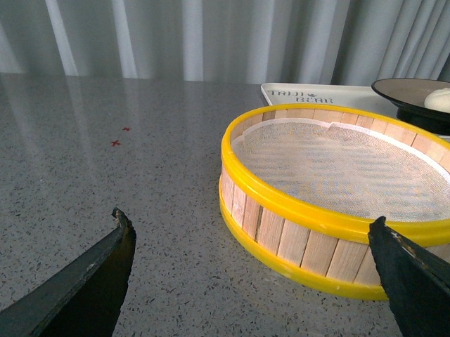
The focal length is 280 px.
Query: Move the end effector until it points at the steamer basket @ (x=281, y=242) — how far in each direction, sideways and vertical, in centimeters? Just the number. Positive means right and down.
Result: [3.2, 7.3]
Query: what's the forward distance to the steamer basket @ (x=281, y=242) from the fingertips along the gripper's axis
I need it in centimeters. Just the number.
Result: 7.0
